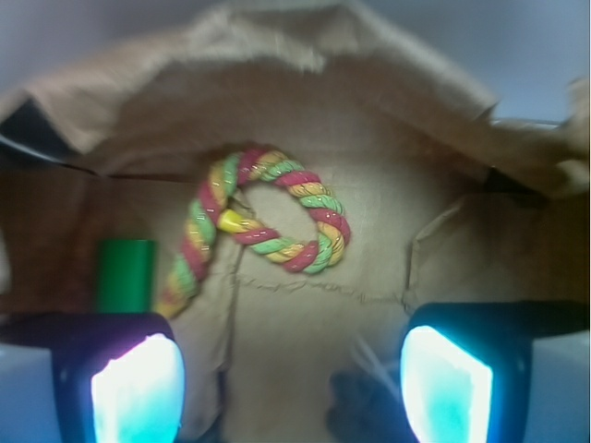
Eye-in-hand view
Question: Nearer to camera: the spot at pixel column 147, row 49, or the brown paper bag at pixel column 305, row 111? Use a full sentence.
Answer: In the depth comparison of the spot at pixel column 147, row 49 and the brown paper bag at pixel column 305, row 111, the closer one is the spot at pixel column 147, row 49.

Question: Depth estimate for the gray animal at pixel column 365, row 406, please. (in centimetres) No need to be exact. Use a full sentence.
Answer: In camera coordinates, the gray animal at pixel column 365, row 406 has a depth of 17 cm.

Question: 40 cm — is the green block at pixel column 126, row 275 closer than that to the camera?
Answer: yep

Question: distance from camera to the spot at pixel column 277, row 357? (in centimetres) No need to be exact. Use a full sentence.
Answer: In this image, the depth of the spot at pixel column 277, row 357 is roughly 17 cm.

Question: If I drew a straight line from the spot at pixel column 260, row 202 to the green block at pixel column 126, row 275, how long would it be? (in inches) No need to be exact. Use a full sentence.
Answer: distance from the spot at pixel column 260, row 202 to the green block at pixel column 126, row 275 is roughly 4 in

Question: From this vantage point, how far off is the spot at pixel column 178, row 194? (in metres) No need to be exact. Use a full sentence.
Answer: The estimated depth of the spot at pixel column 178, row 194 from the camera is 0.19 m.

